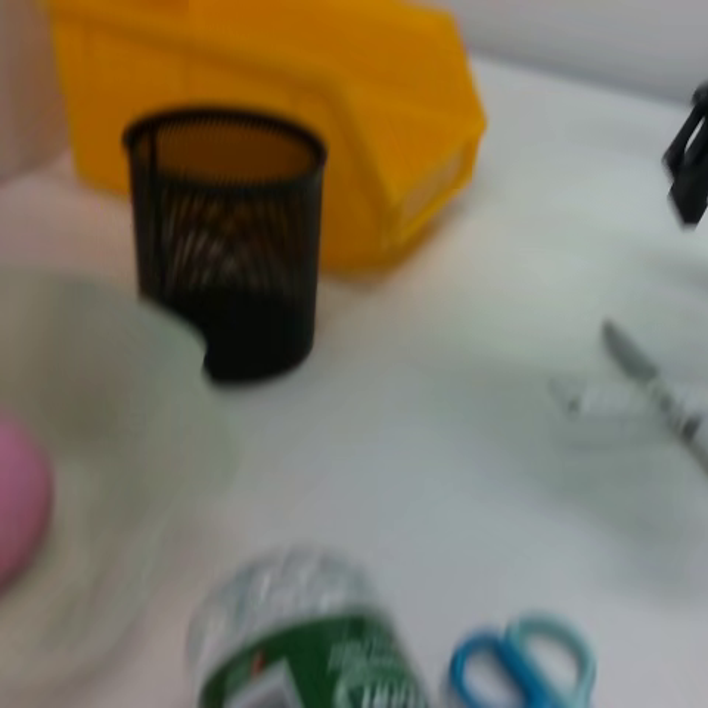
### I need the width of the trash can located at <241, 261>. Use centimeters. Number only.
7.5

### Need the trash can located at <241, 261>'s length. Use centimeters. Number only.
12.3

